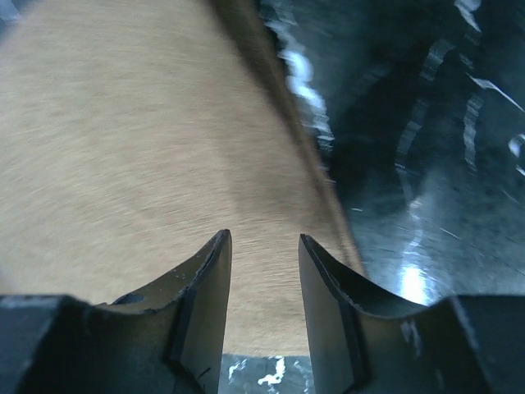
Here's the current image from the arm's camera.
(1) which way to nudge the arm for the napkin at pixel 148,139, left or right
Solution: left
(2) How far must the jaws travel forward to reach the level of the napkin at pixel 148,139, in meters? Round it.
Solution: 0.05
